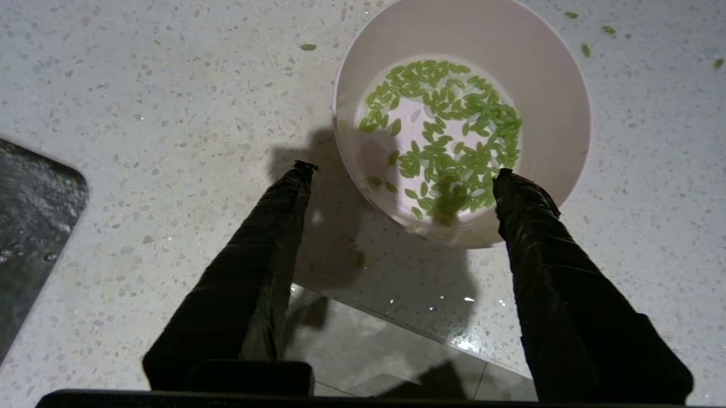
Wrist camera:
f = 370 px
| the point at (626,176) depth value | 22.3 cm. |
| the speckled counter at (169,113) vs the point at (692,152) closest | The speckled counter at (169,113). |
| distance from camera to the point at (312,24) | 20.4 cm. |
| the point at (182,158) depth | 18.8 cm. |
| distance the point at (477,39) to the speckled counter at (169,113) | 16.7 cm. |
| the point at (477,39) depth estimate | 19.7 cm. |
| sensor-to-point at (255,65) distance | 19.8 cm. |
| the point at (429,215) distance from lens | 20.2 cm. |
